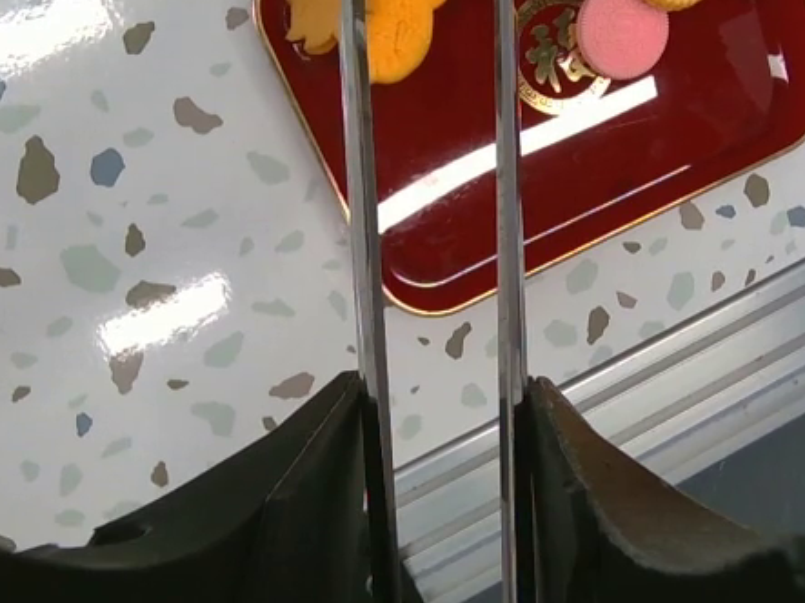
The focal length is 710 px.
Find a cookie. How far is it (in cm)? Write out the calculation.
Position in the image: (620, 26)
Edge pixels: (583, 2), (656, 63)
Size in pixels = √((656 − 583)² + (63 − 2)²) = 95 px
Physical size ≈ 4.4 cm
Depth = focal length × physical size ÷ size in pixels = 710 × 4.4 ÷ 95 = 32.9 cm
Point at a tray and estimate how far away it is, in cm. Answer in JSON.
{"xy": [616, 191], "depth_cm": 34.9}
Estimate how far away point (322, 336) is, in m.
0.328
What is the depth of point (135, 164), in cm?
28.8
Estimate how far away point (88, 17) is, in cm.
27.0
